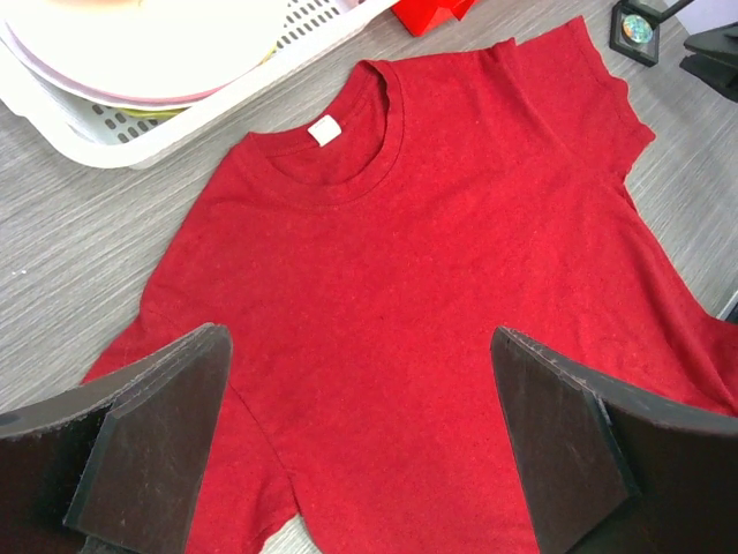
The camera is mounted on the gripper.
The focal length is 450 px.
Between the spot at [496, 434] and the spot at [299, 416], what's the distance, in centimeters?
roughly 19 centimeters

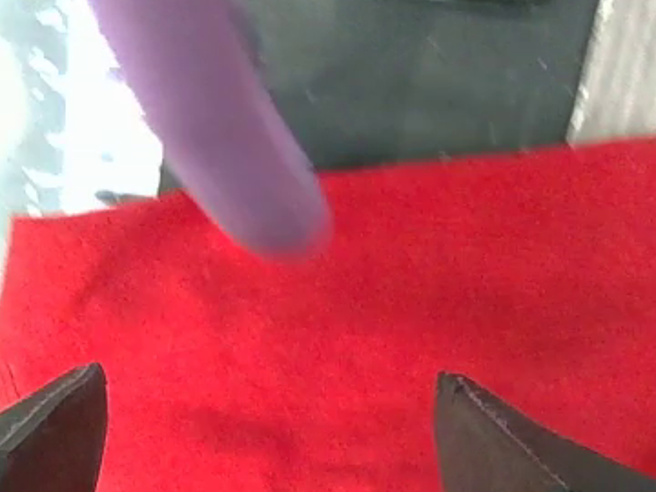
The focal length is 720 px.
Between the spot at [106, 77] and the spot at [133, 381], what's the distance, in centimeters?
roughly 8 centimeters

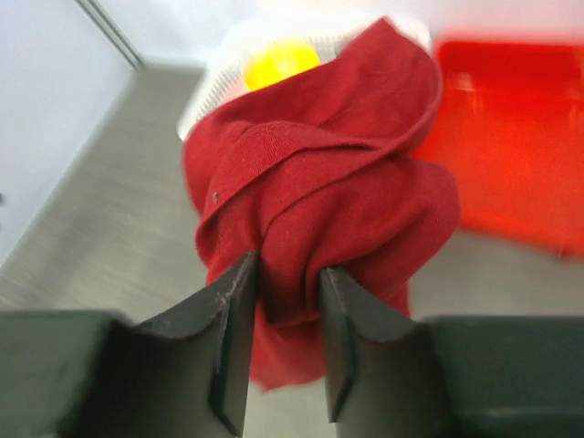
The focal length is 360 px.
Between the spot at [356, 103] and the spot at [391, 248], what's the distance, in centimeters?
roughly 8 centimeters

